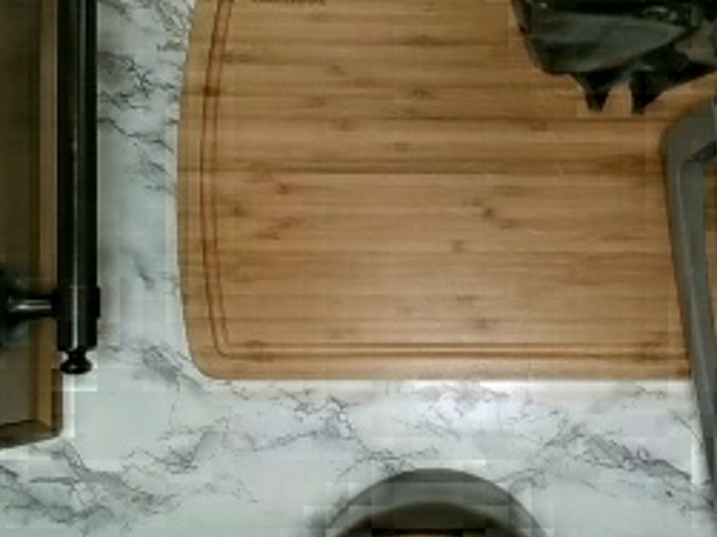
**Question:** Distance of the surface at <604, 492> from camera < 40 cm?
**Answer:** No.

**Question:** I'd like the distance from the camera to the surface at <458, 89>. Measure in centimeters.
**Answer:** 58.4 cm.

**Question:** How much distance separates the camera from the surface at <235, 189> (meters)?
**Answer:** 0.594 m.

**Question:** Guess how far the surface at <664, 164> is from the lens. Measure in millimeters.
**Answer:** 563 mm.

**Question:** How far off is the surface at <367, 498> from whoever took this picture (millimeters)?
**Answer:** 584 mm.

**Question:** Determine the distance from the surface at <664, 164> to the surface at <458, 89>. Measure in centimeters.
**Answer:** 14.6 cm.

